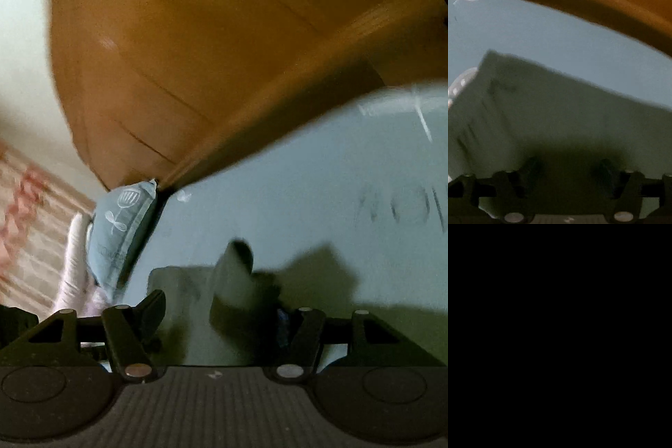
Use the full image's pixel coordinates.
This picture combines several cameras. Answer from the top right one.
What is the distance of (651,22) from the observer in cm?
31.9

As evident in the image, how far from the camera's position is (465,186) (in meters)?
0.082

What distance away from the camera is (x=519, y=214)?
0.062 m

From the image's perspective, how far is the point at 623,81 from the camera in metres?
0.294

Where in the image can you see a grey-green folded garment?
(571,125)

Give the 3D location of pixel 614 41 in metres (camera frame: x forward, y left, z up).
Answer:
(0.352, -0.111, 0.146)

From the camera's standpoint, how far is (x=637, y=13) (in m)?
0.318

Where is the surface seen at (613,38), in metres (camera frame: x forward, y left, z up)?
(0.355, -0.110, 0.152)

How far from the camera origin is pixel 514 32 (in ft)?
1.030

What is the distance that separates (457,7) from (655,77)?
1.526 ft

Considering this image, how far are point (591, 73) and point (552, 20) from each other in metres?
0.159

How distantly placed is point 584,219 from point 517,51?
278 millimetres

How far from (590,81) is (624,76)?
0.220 ft

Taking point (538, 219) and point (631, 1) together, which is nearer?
point (538, 219)

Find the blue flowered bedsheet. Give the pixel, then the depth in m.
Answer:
(546, 33), 0.327 m

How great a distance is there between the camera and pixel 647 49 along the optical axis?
1.183 ft

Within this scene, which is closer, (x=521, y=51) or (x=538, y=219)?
(x=538, y=219)

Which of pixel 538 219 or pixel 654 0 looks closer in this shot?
pixel 538 219

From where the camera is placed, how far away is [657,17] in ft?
1.036
